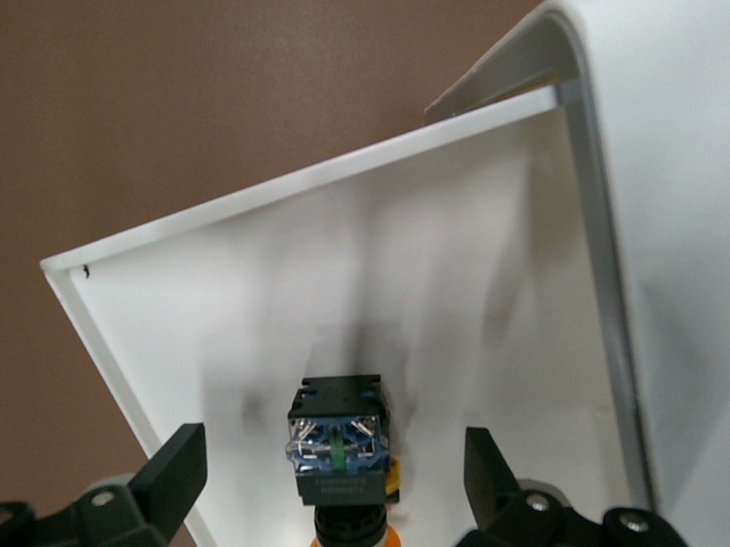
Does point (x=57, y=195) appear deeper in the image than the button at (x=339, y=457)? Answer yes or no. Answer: yes
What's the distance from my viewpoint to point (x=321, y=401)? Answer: about 0.167 meters
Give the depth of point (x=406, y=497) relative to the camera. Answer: about 0.203 meters
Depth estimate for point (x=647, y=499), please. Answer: about 0.107 meters
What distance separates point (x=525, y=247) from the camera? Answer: about 0.160 meters
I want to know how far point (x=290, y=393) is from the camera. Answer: about 0.188 meters
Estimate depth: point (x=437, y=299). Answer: about 0.170 meters
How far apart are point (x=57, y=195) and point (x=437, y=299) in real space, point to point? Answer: about 0.360 meters
